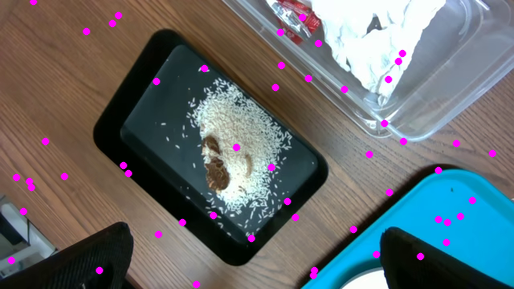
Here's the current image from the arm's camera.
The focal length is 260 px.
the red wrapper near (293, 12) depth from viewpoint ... 27.1 centimetres
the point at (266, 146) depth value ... 34.0 centimetres
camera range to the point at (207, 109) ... 34.9 centimetres
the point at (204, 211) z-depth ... 37.2 centimetres
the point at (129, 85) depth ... 34.5 centimetres
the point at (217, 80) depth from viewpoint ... 34.1 centimetres
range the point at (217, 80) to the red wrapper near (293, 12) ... 12.6 centimetres
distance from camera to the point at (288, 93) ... 32.9 centimetres
